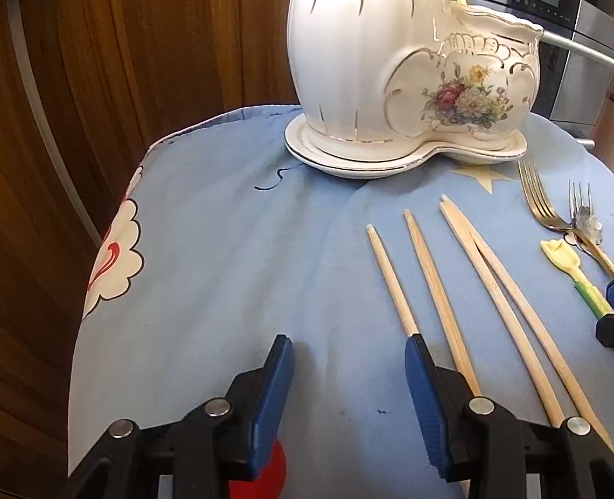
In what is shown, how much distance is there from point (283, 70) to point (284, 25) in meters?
0.062

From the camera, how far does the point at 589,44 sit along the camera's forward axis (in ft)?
1.241

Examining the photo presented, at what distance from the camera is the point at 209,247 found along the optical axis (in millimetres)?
166

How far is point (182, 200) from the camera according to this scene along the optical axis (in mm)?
190

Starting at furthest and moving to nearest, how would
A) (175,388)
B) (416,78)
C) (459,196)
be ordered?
(459,196) → (416,78) → (175,388)

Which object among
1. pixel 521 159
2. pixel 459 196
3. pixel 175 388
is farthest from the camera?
pixel 521 159

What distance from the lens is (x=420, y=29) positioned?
126 millimetres

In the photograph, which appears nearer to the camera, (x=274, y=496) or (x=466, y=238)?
(x=274, y=496)

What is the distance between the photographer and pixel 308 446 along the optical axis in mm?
100

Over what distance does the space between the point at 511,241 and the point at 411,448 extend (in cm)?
13.0

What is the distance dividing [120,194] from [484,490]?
20.44 inches

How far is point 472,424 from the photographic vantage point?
0.219 feet

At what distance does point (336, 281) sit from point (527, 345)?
0.302 feet

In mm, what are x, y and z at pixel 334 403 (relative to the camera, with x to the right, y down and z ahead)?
(9, 56, 111)

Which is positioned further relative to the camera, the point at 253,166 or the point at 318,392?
the point at 253,166

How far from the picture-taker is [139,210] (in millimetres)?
188

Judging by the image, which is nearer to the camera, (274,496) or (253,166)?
(274,496)

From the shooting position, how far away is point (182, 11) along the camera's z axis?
0.958 feet

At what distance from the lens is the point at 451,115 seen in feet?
0.588

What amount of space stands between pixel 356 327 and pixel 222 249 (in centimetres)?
7.8

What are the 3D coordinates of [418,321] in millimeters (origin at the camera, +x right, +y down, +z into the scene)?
(47, 31, 133)

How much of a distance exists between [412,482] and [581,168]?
1.000ft

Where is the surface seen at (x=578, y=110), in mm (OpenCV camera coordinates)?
(582, -321, 498)
